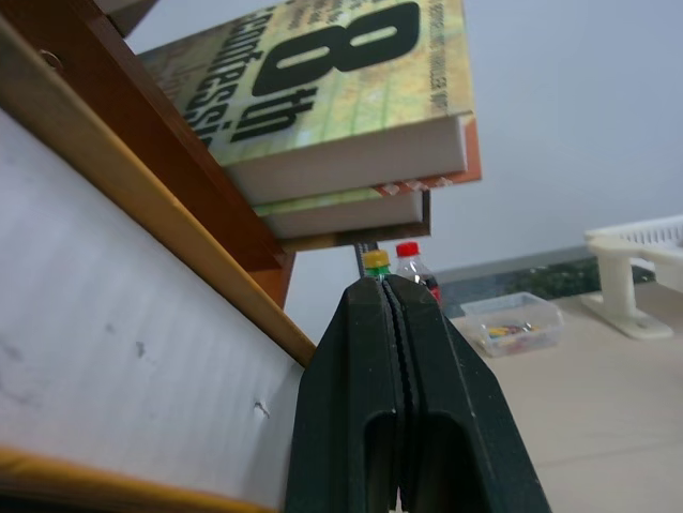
Which object, the spot at pixel (137, 450) or the spot at pixel (317, 28), has more distance to the camera?

spot at pixel (317, 28)

depth of the spot at pixel (251, 222)
Report lengths in centimeters. Digits only.

19.8

Find the distance between the spot at pixel (137, 450) and the spot at pixel (255, 91). Report lengths in centimeters. Digits only.

19.7

How far away from the viewer does the spot at pixel (401, 51) sit? Report lengths in centimeters. Digits only.

19.5

